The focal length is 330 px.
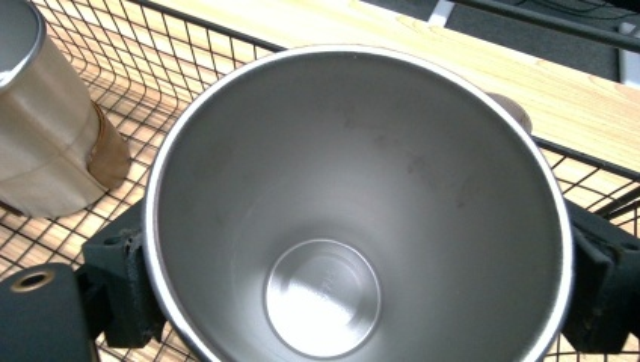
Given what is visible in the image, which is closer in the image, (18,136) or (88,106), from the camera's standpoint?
(18,136)

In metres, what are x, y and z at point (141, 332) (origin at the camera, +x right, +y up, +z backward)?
(-0.035, -0.030, -0.064)

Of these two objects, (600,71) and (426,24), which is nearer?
(426,24)

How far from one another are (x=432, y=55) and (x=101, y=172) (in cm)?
24.9

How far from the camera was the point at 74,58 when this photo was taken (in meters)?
0.240

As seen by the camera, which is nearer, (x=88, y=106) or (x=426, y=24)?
(x=88, y=106)

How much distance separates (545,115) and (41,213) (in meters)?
0.328

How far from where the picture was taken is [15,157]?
133 millimetres

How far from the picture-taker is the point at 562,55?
4.272ft

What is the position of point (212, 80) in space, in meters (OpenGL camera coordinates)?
(-0.078, 0.073, -0.239)

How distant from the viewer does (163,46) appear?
255 mm

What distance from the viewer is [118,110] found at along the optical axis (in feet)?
0.716

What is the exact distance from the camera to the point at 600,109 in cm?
24.7

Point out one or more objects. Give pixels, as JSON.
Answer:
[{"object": "steel cup", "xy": [355, 211]}]

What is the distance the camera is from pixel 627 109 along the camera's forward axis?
0.249 metres

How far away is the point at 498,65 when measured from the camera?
10.45 inches

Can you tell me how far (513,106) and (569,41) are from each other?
4.961ft
